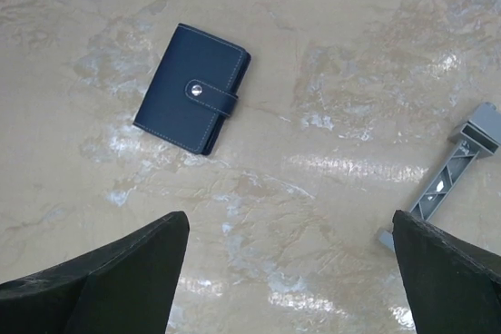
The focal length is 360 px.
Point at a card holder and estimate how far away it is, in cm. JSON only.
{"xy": [191, 98], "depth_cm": 31.3}
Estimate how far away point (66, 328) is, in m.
0.071
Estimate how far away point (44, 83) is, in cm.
35.5
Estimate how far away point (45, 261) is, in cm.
34.4
